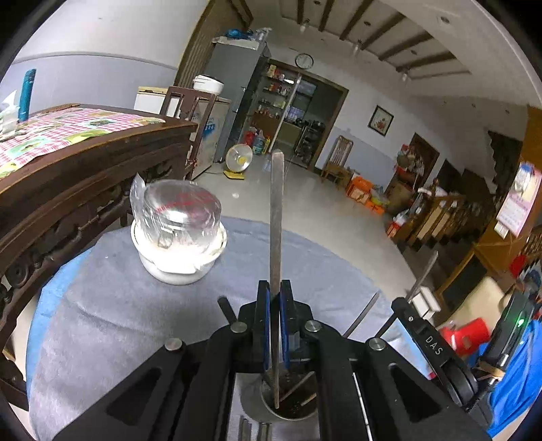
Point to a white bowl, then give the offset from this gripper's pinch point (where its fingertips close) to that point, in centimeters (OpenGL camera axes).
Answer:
(176, 265), offset (-14.3, -1.5, -16.2)

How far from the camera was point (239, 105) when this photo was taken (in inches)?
87.84

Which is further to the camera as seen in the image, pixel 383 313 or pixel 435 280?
pixel 435 280

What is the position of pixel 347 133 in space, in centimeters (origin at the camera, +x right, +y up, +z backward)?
(162.9, 206.7, -377.8)

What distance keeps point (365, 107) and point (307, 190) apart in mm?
2444

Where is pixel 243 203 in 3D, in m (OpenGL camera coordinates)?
(-0.273, 0.297, -2.085)

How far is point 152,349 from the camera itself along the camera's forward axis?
241mm

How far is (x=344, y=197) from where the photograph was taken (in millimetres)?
3659

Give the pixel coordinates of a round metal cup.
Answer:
(277, 413)

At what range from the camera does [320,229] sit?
2254 millimetres

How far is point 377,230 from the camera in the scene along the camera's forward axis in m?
2.959

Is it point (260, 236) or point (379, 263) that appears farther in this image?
point (379, 263)

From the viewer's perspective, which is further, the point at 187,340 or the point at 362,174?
the point at 362,174

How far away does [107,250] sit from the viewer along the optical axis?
33.5 centimetres

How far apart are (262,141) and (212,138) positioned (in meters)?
1.959

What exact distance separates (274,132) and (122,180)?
417.0 cm

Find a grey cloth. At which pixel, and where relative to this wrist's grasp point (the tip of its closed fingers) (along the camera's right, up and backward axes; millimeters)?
[112, 315], offset (-258, -101, -116)

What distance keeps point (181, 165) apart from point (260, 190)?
1828 mm

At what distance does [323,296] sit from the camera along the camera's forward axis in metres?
0.477

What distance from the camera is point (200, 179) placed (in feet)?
7.084

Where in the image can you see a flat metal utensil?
[277,217]
